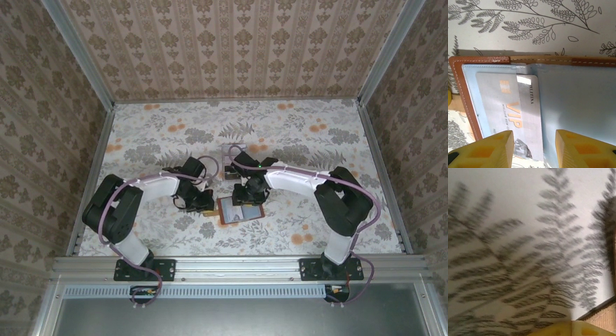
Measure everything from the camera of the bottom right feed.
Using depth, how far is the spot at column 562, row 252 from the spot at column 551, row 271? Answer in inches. 0.3
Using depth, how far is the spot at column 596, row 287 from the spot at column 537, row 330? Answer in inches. 1.1
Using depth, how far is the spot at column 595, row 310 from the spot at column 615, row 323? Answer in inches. 0.7
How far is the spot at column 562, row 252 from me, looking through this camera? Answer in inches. 2.9
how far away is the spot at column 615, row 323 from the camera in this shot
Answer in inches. 4.1
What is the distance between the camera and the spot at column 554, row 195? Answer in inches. 2.5
